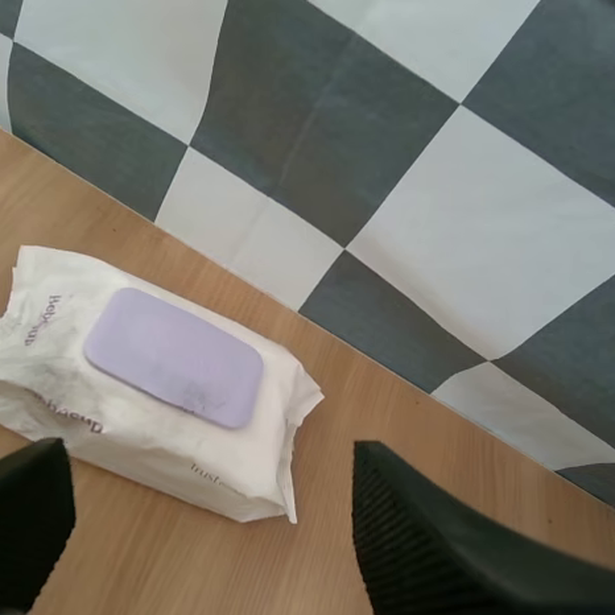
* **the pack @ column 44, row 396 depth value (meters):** 0.290
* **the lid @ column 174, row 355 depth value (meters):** 0.320
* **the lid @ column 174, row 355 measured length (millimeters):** 110
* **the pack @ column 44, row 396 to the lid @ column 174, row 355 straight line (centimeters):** 7.8
